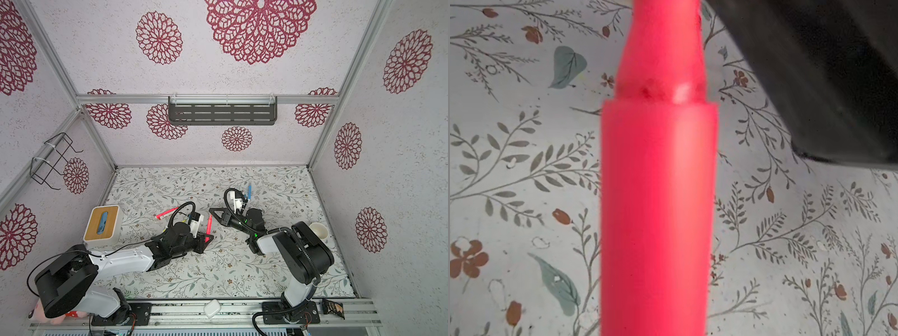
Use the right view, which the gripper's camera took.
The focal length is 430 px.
> Camera-to-pixel [583, 97] range?
About 24.8 cm
> please estimate depth for pixel [528, 232]
About 19.5 cm
> Tell me the distance from the viewpoint to pixel [511, 84].
About 22.4 cm
> How far off is pixel [568, 204] from whoever took this picture?
About 21.3 cm
> Tell me if pixel [877, 251] is beyond 10 cm from the camera. Reply YES or NO.
YES
> From where this photo was taken, how far away is pixel [513, 235]?
About 19.0 cm
> Looking at this photo, what's the depth of pixel [519, 111]?
About 22.0 cm
> How far is pixel [877, 251] to pixel [583, 97]?
About 26.2 cm
